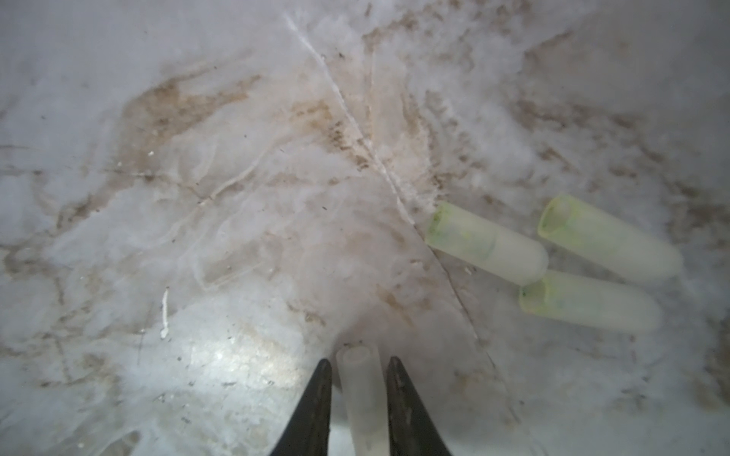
Guess how far the pen caps at (x=486, y=249) is from the lens.
[a] 8.5 cm [b] 4.2 cm [c] 2.0 cm
a
Can you estimate how far the pen caps at (x=486, y=249) is from the point at (x=480, y=231)?
0.6 cm.
What's the depth of the point at (x=480, y=231) in this frame?
[a] 1.8 cm [b] 0.9 cm [c] 4.0 cm [d] 8.6 cm
d
